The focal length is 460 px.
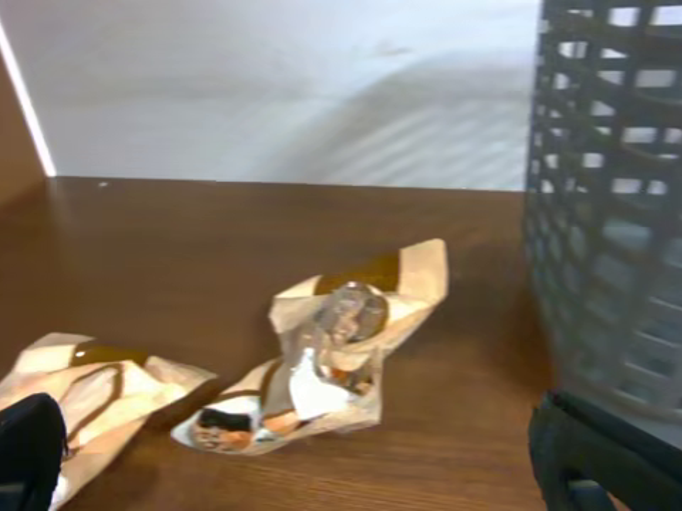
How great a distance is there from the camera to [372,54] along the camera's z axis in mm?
546

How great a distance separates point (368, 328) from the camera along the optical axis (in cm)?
31.7

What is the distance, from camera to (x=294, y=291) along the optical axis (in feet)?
1.261

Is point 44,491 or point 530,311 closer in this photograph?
point 44,491

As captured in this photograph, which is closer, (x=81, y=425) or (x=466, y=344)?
(x=81, y=425)

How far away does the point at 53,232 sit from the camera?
53.7 centimetres

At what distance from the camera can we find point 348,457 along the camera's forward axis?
0.282m

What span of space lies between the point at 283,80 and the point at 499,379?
430mm

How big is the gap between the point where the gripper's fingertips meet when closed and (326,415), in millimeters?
150

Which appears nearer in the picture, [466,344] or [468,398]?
[468,398]

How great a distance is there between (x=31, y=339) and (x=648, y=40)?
1.483ft

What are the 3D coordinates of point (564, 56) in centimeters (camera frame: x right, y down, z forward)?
(13.0, -11.7, 27.8)

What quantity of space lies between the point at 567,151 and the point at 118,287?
0.395 meters

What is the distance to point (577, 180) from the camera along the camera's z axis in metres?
0.263

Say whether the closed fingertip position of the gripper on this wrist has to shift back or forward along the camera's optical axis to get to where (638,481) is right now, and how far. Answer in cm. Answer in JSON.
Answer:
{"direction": "back", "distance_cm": 2.5}

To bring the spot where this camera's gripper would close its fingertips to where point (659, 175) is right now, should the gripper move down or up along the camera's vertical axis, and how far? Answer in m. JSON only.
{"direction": "up", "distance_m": 0.068}

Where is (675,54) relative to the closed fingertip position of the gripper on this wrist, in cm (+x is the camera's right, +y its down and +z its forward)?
(13.0, -10.8, 8.3)

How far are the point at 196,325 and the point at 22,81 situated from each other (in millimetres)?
501

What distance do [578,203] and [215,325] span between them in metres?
0.284

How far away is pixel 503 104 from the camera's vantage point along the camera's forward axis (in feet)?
1.825

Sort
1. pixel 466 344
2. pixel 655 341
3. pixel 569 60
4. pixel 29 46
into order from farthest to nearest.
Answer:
pixel 29 46, pixel 466 344, pixel 569 60, pixel 655 341

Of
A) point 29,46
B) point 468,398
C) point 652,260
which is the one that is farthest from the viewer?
point 29,46

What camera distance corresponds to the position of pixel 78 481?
0.832 feet

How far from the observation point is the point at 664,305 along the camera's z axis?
0.232 metres

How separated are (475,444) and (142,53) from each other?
0.583 m

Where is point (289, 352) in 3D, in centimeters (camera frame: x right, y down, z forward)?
(-3.4, 6.3, 29.6)

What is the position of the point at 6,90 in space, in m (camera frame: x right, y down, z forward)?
(-0.460, -0.228, 0.598)
